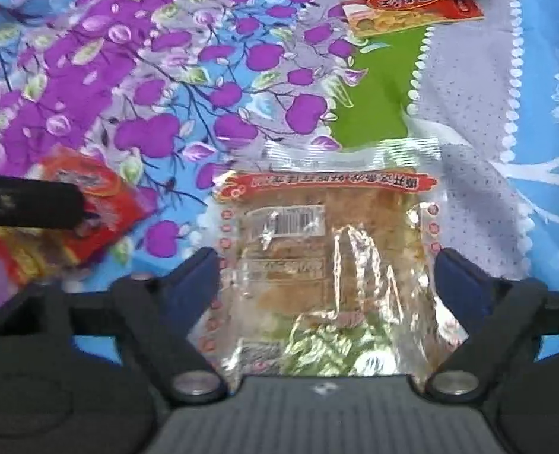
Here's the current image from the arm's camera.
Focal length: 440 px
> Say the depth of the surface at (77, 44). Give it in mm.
275 mm.
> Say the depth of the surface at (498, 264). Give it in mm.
175 mm.
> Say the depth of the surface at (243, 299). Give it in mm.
181 mm.
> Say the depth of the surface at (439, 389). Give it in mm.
58 mm.
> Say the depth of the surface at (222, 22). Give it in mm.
270 mm.
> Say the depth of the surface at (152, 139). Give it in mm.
226 mm.
